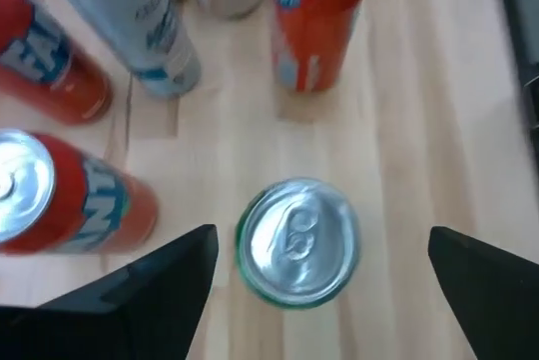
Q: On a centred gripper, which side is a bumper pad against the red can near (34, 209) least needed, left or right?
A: right
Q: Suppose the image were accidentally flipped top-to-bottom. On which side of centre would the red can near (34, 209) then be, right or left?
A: left
